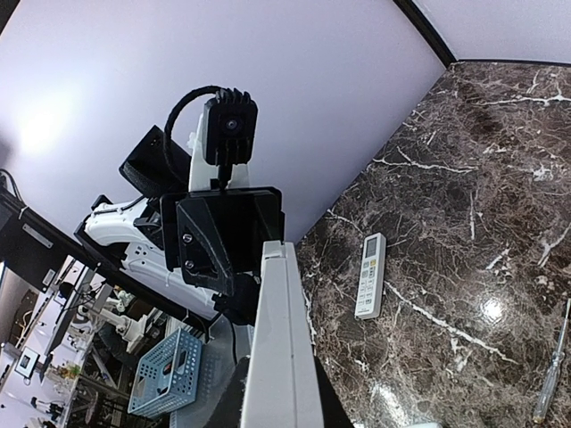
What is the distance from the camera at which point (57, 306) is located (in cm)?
318.3

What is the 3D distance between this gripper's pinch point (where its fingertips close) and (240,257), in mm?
143

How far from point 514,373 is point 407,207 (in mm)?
339

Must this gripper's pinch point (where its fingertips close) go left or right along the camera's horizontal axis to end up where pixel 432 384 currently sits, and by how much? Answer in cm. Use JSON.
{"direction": "right", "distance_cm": 18.4}

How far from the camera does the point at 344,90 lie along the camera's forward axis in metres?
0.66

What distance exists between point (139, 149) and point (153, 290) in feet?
1.97

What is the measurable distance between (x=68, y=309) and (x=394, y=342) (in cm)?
89.5

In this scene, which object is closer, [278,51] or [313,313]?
[313,313]

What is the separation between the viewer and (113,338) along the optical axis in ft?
9.13

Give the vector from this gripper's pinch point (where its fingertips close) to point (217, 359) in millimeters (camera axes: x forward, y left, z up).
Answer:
(595, 148, -307)

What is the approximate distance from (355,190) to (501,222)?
0.36 meters

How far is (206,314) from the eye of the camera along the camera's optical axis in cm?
82.4

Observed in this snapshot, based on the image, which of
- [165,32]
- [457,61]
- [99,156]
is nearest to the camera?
[165,32]

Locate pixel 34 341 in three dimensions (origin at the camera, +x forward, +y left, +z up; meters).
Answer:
(2.520, 2.774, -1.443)

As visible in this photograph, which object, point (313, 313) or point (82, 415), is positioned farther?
point (82, 415)

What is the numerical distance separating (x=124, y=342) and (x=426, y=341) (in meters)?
3.29

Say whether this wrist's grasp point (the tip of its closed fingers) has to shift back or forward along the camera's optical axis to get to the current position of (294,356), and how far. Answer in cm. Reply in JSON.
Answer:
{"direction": "back", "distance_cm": 2.9}

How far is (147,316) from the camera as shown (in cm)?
130.9

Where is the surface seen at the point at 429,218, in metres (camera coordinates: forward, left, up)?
(0.453, -0.246, -0.007)

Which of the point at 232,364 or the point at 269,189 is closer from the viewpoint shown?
the point at 269,189

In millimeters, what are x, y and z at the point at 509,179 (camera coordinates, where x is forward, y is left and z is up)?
(355, -340, 51)

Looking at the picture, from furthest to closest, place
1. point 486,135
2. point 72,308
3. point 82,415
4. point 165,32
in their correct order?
point 82,415, point 72,308, point 165,32, point 486,135

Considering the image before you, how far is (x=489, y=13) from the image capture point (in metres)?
0.42

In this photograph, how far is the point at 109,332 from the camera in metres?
2.77

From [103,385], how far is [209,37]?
330.2cm

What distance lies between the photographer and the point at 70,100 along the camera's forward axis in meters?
0.55

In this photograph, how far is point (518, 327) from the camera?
24.8 cm
